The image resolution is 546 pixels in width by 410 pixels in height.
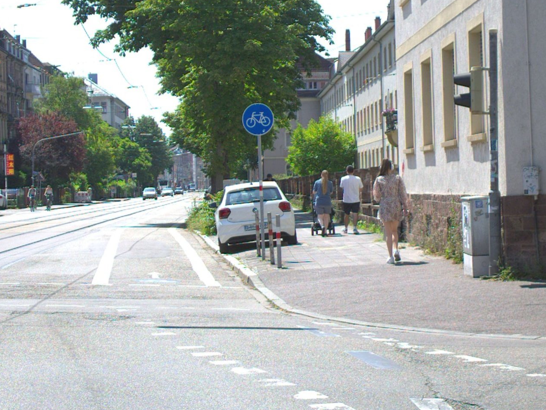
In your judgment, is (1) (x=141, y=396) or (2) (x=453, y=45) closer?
(1) (x=141, y=396)

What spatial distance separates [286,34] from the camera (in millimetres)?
47680

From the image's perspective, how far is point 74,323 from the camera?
16104mm

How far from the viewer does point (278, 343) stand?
45.4 feet

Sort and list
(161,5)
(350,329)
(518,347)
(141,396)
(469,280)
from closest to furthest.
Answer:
1. (141,396)
2. (518,347)
3. (350,329)
4. (469,280)
5. (161,5)

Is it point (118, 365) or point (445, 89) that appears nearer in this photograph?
point (118, 365)

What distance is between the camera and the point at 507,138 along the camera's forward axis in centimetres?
1955

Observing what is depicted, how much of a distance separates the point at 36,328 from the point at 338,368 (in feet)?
15.3

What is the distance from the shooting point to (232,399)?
10174 mm

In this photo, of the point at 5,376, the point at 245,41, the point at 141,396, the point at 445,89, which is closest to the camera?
the point at 141,396

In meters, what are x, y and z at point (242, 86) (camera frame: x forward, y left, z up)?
(48.78, 1.02, 3.91)

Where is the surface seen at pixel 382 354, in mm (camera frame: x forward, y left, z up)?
(12870, -959, -1296)

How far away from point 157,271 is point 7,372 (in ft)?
45.2

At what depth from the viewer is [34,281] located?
22.5 m

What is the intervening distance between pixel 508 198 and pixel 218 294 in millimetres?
4321

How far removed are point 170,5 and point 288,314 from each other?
37.8 m

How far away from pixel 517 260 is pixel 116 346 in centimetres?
741

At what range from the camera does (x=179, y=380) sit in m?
11.2

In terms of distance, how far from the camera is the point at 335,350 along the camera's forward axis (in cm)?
1326

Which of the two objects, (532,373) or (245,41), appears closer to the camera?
(532,373)

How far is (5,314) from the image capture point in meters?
17.0

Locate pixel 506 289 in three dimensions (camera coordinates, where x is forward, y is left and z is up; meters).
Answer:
(18.33, -2.91, -1.04)

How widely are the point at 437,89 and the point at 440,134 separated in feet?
2.68
